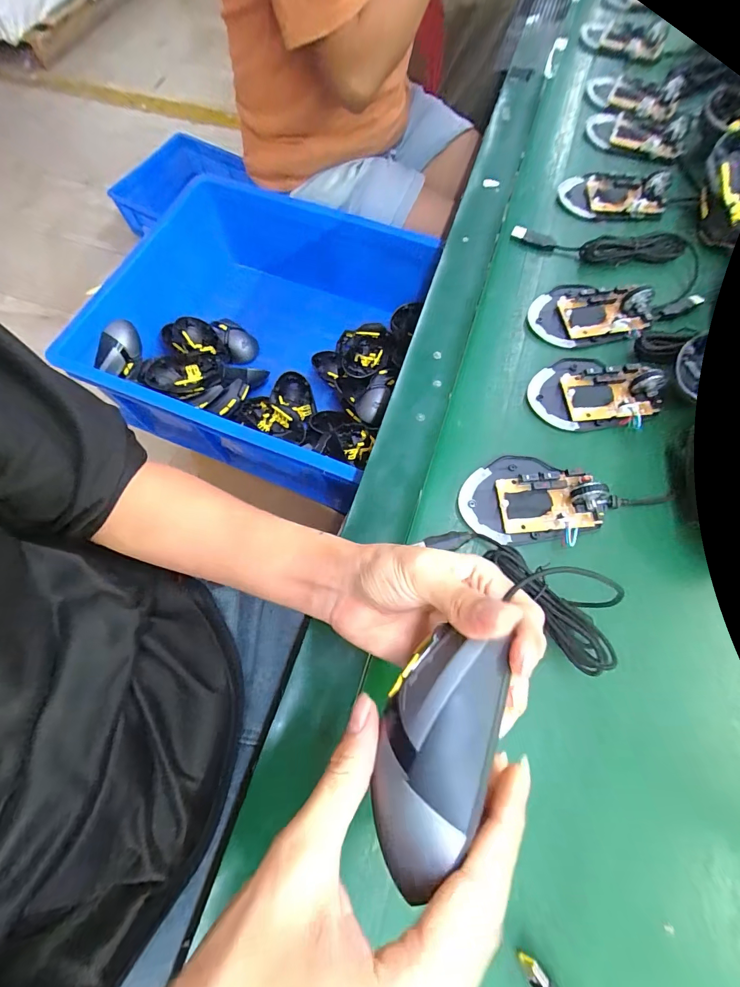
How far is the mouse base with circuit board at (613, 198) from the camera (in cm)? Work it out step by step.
Endpoints: (556, 198), (666, 195)
True span ~ 11.8 cm
Apparent span = sqrt((666 - 556)**2 + (198 - 195)**2) = 110 px
Focal length ~ 390 px
Distance = focal length * true span / apparent span = 390 * 11.8 / 110 = 41.8 cm
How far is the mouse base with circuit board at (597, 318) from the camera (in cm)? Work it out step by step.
Endpoints: (526, 318), (652, 318)
True span ~ 11.8 cm
Apparent span = 652 - 526 = 126 px
Distance = focal length * true span / apparent span = 390 * 11.8 / 126 = 36.5 cm
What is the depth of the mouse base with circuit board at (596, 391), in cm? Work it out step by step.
Endpoints: (525, 395), (663, 395)
True span ~ 11.9 cm
Apparent span = 663 - 525 = 138 px
Distance = focal length * true span / apparent span = 390 * 11.9 / 138 = 33.6 cm
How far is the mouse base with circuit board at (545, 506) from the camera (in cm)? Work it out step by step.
Endpoints: (457, 498), (615, 499)
True span ~ 12.3 cm
Apparent span = sqrt((615 - 457)**2 + (499 - 498)**2) = 158 px
Distance = focal length * true span / apparent span = 390 * 12.3 / 158 = 30.4 cm
